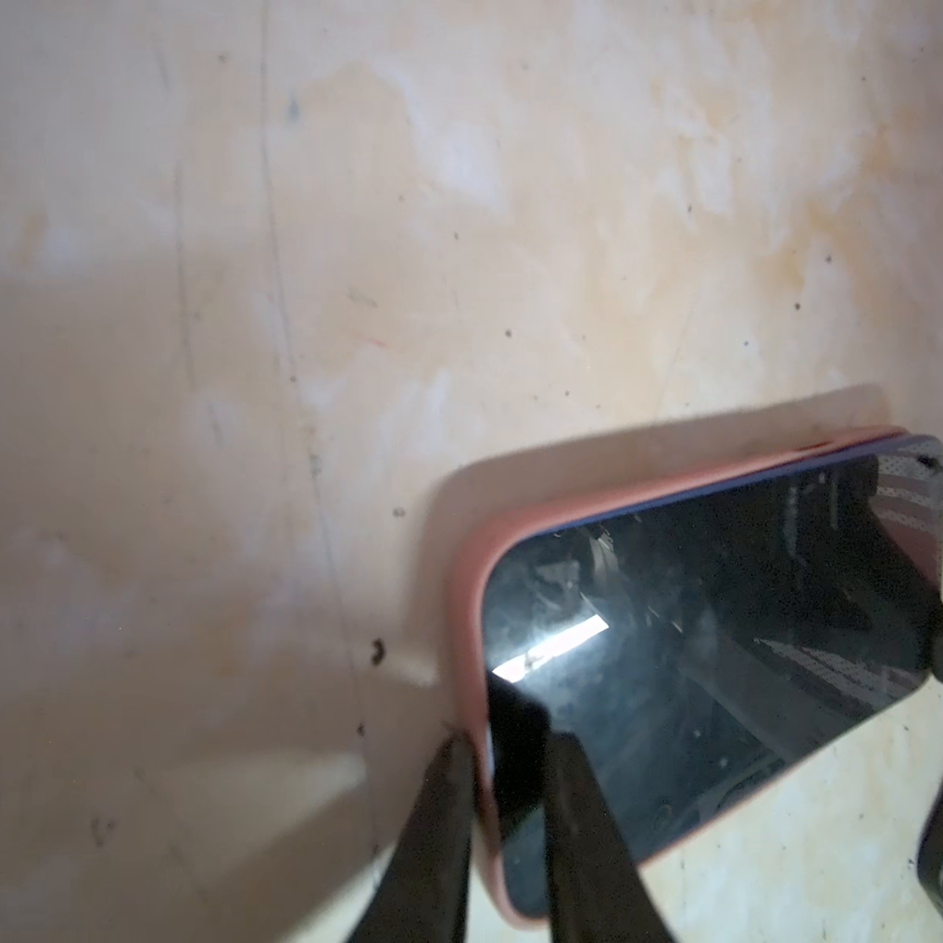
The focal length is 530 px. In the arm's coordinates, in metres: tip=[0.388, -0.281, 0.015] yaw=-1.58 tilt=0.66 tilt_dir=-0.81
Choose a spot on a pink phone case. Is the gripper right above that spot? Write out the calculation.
Pink phone case: pixel (471, 573)
Spot straight below the gripper: (504, 772)
Gap right in the picture ≈ -0.007 m
Gap up in the picture ≈ 0.034 m
Picture right, in the arm's axes = (cos(yaw), sin(yaw)) = (cos(-1.58), sin(-1.58)) = (-0.009, -1.000)
Picture up, in the arm's axes = (-sin(yaw), cos(yaw)) = (1.000, -0.009)
Move = gap right · picture right + gap up · picture up = -0.007 · (-0.009, -1.000) + 0.034 · (1.000, -0.009) = (0.034, 0.007) m
New position = tip + move = (0.388, -0.281) + (0.034, 0.007) = (0.422, -0.274) m
Distance to move = √(0.034² + 0.007²) = 0.035 m
Lined up (within 0.02 m)? 0.035 ≥ 0.02, so no
